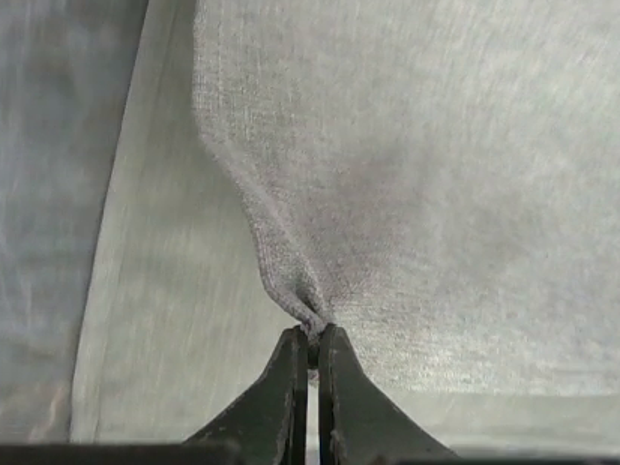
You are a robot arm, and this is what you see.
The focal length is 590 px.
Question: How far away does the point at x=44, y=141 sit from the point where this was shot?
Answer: About 22.0 cm

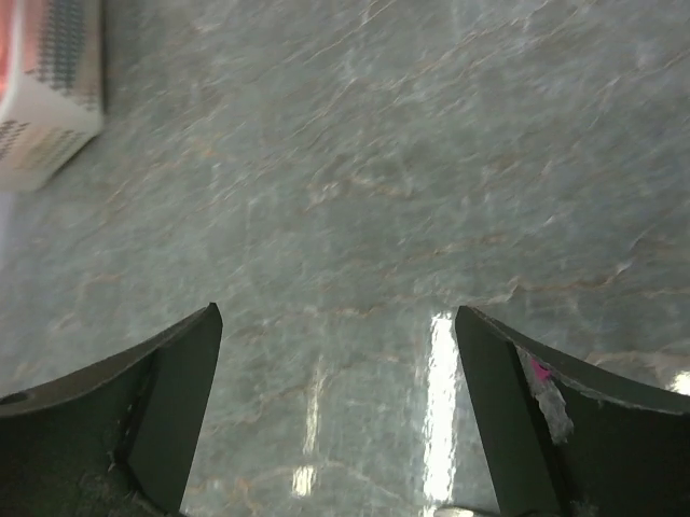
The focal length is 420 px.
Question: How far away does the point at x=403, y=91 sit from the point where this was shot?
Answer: About 26.4 cm

